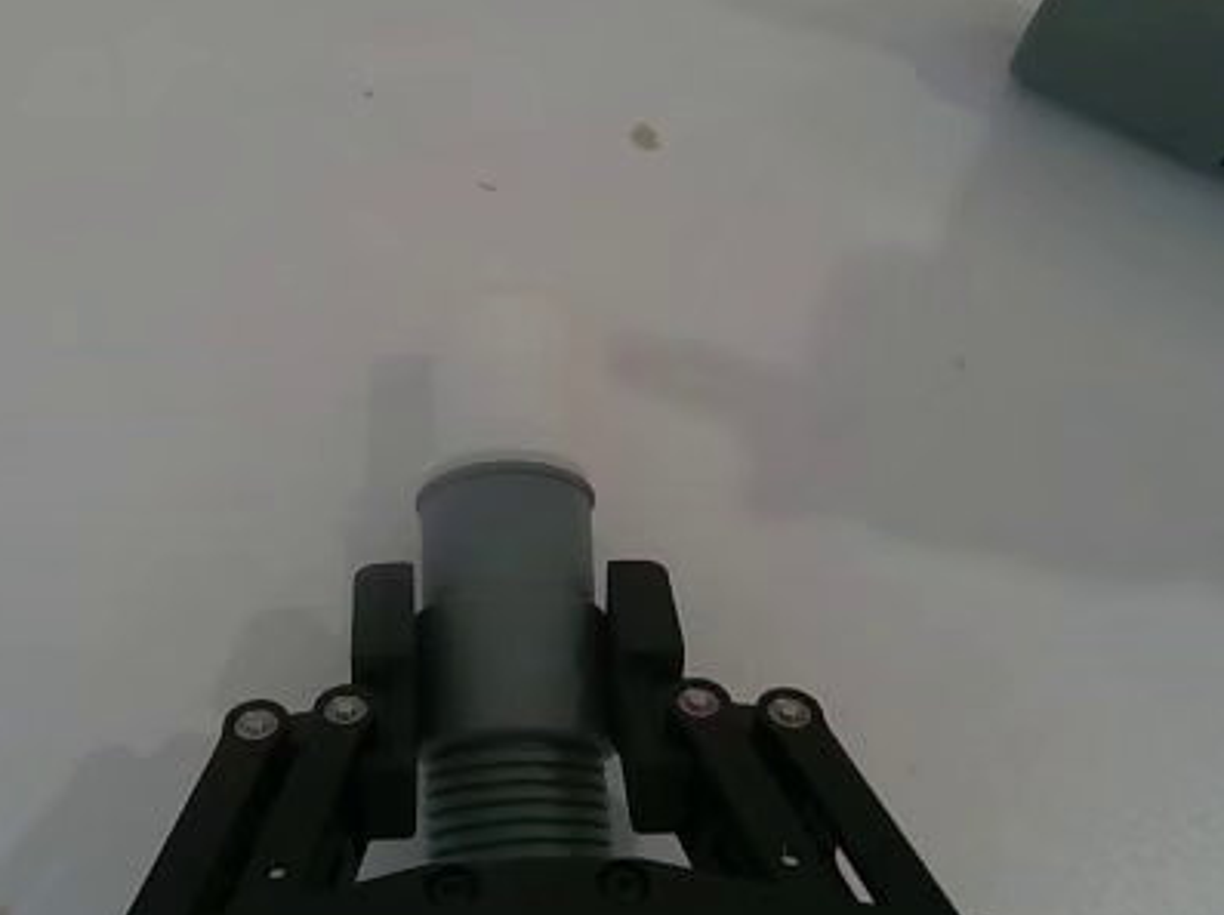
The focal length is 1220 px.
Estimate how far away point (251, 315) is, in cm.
20.7
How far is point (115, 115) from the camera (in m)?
0.23
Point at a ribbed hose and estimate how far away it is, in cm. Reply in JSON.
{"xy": [504, 793], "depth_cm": 14.8}
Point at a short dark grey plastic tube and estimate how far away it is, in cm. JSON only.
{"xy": [1222, 75], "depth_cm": 20.7}
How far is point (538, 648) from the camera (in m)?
0.16
